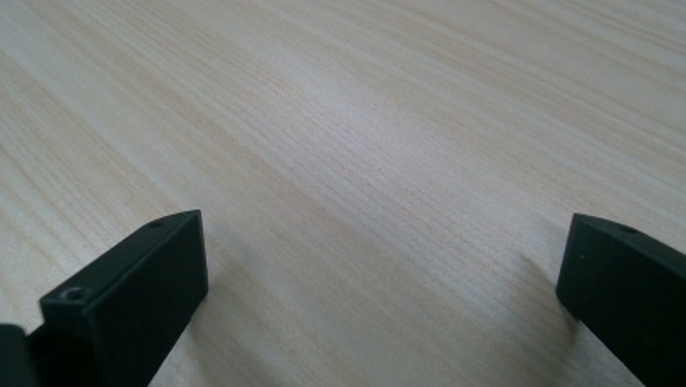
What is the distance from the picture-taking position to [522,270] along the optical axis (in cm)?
9.9

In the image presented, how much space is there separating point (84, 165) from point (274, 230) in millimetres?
66

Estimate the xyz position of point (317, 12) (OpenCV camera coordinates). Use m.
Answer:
(-0.010, -0.073, 0.147)

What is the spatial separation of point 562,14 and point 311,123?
0.372ft

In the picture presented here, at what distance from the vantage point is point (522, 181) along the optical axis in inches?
4.37

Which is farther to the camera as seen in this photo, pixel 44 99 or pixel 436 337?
pixel 44 99

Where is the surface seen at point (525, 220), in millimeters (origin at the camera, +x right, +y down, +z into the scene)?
(53, 8, 105)

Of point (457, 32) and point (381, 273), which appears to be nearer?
point (381, 273)

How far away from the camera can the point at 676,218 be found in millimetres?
105

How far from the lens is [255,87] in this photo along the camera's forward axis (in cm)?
12.9

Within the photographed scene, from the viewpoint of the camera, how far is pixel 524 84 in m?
0.129

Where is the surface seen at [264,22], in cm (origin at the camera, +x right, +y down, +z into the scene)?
(-3.1, -6.8, 14.5)

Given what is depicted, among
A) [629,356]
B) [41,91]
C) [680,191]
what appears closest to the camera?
[629,356]

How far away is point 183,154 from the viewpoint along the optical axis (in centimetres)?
11.6

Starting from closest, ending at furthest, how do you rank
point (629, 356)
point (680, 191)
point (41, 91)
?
point (629, 356), point (680, 191), point (41, 91)

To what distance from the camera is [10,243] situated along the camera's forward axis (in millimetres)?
103

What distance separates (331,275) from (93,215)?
0.073 m

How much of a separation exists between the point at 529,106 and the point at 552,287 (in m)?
0.062

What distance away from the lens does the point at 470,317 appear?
0.305ft

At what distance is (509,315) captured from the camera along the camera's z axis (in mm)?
93

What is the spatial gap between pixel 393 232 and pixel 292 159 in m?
0.039

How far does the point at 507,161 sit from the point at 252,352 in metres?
0.092

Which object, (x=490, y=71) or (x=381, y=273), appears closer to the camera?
(x=381, y=273)
